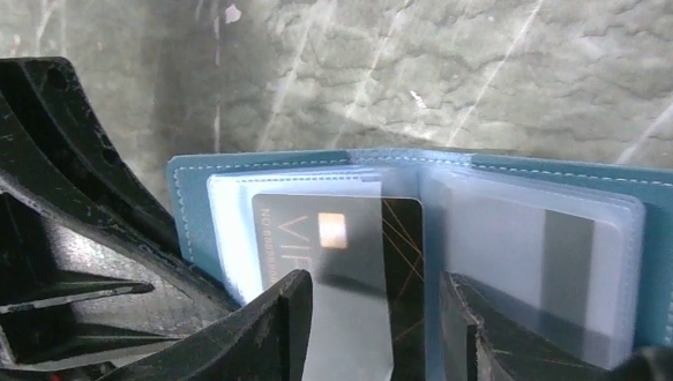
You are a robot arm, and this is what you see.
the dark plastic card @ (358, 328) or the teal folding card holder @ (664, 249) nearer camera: the teal folding card holder
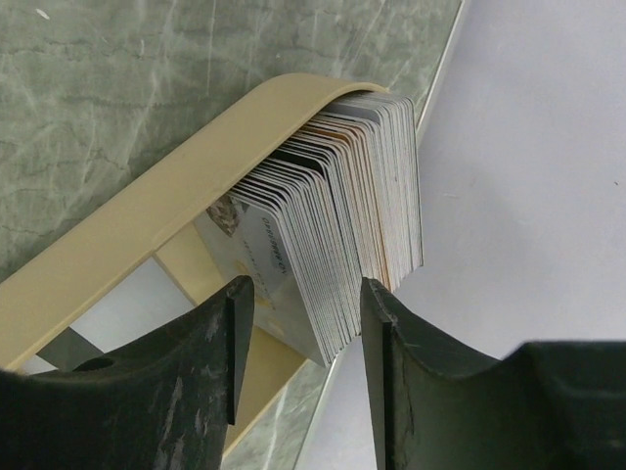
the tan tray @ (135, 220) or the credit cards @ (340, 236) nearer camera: the tan tray
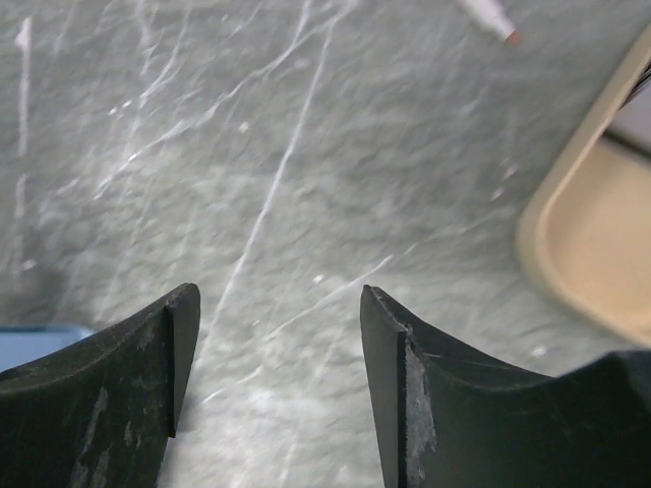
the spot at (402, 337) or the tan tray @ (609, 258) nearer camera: the spot at (402, 337)
